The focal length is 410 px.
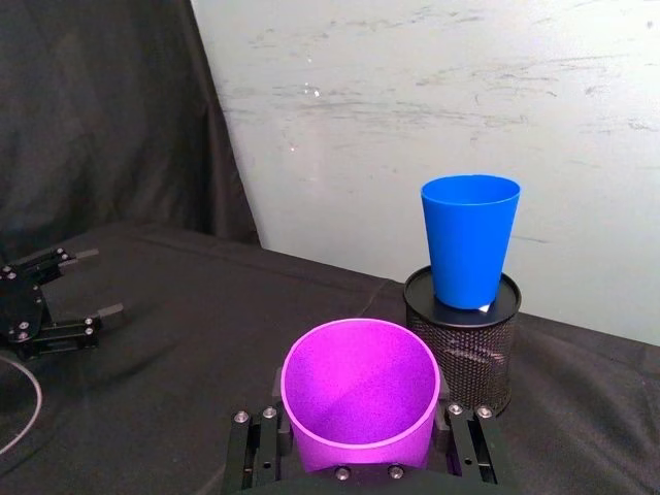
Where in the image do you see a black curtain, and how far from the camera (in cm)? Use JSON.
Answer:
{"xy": [104, 114], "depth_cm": 75.3}

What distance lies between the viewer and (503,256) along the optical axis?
27.3cm

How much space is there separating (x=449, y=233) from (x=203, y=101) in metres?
0.787

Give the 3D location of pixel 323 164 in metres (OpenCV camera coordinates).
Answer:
(-0.012, -0.174, 0.845)

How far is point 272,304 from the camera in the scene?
488 mm

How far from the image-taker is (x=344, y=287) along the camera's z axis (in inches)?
19.86

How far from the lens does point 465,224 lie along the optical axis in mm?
250

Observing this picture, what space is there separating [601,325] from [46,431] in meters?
0.746

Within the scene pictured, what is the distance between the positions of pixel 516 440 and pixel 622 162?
1.416 feet

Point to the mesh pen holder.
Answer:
(459, 345)

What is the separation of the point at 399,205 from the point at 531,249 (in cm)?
24.3

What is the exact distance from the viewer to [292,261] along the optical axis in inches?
22.71

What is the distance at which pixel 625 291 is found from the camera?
602 millimetres

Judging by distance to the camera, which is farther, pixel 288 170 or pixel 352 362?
pixel 288 170

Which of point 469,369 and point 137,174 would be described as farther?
point 137,174

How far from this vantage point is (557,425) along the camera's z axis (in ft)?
0.990

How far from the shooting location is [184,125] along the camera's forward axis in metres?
0.867

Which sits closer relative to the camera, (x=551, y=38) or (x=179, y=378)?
(x=179, y=378)

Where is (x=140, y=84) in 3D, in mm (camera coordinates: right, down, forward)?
(-368, -321, 787)
